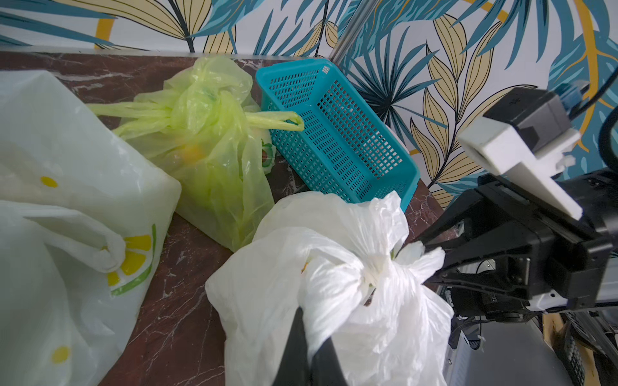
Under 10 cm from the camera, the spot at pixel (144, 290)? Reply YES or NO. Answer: NO
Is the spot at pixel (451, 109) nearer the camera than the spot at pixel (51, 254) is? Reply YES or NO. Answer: NO
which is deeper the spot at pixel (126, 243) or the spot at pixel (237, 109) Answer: the spot at pixel (237, 109)
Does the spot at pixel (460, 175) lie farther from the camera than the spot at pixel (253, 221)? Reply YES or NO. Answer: YES
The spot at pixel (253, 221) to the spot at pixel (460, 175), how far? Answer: 69.8 cm
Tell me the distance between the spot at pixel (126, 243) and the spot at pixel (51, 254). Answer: 4.9 cm
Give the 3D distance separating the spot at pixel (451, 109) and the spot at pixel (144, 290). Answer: 81.5 cm
